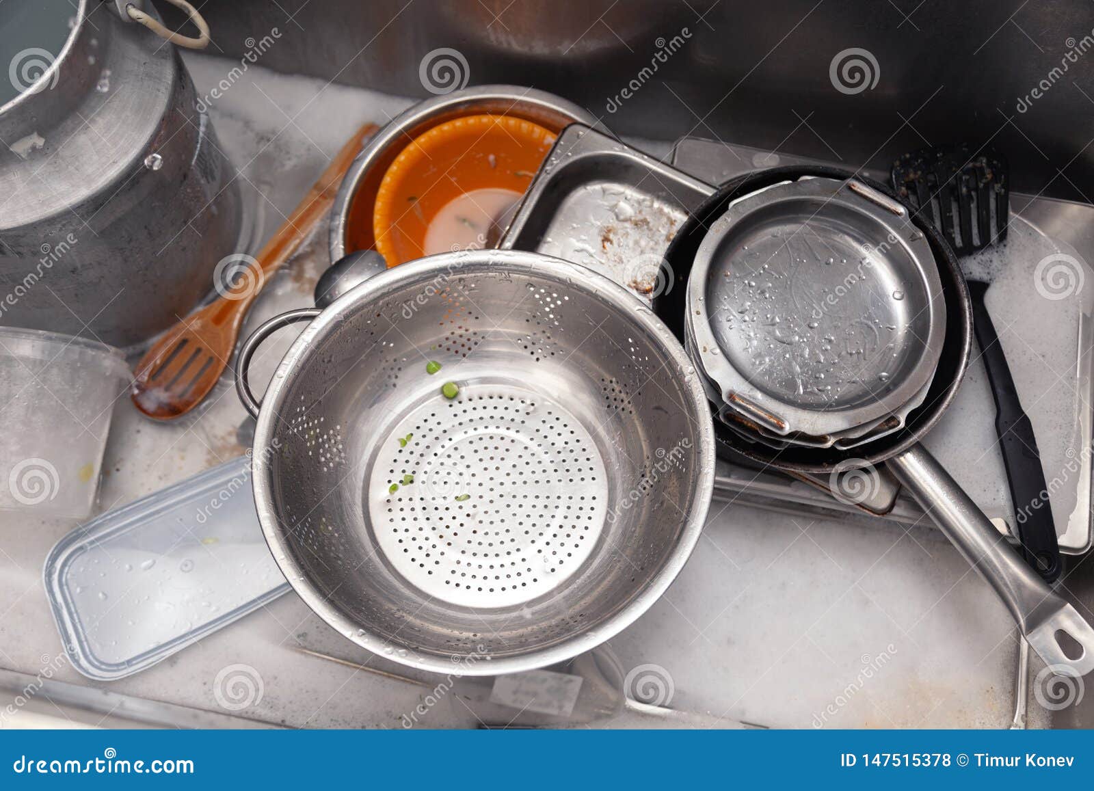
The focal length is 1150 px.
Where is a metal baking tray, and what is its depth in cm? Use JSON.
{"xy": [630, 249], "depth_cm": 76.8}
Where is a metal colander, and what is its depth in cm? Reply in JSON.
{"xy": [483, 461], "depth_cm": 71.6}
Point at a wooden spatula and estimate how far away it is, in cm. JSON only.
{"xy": [223, 316], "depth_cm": 80.1}
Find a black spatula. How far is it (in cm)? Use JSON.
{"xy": [967, 230], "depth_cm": 76.0}
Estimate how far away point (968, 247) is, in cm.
76.3
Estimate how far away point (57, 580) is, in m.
0.778
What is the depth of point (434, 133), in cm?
77.9
